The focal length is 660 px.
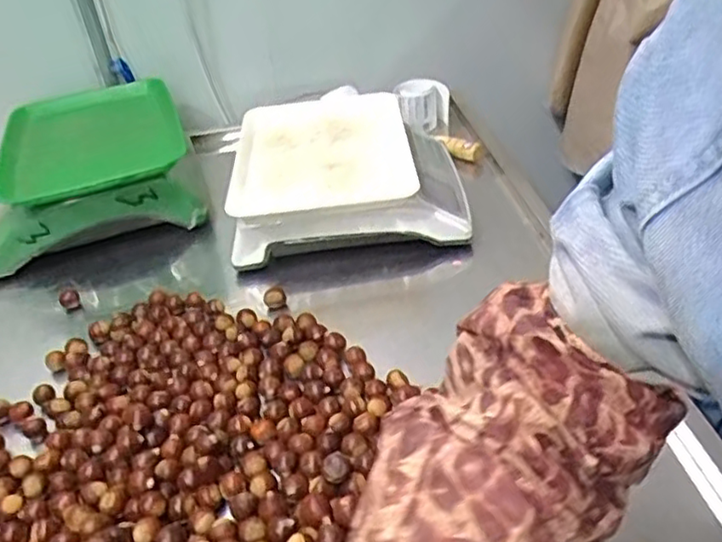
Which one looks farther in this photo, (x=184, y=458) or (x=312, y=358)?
(x=312, y=358)

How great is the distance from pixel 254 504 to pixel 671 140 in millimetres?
396

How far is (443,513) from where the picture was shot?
31.9 cm

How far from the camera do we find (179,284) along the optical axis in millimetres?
874

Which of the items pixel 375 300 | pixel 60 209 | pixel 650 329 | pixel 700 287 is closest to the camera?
pixel 700 287

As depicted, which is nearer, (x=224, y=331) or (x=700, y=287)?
(x=700, y=287)

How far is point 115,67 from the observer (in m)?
1.02

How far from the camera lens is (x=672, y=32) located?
0.27 meters

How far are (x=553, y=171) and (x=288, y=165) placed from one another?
1.865ft

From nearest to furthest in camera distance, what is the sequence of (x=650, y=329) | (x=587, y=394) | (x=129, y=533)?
(x=650, y=329) < (x=587, y=394) < (x=129, y=533)

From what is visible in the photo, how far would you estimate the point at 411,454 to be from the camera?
34.4cm

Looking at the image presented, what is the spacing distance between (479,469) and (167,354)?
16.08 inches

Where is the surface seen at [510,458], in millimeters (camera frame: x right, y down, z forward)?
(78, 97, 342)

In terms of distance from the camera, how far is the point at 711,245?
25.8 centimetres

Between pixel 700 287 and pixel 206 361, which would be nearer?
pixel 700 287

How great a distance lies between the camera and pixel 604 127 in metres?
0.89

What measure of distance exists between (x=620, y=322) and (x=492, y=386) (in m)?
0.08

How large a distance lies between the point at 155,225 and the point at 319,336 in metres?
0.33

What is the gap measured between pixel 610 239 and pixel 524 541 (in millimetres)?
150

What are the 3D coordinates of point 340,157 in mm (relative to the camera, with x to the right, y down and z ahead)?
(-24, -138, 801)

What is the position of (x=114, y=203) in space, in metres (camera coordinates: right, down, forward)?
(-0.293, -0.080, 0.783)

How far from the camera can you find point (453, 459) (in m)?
0.34

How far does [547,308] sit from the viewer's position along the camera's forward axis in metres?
0.37
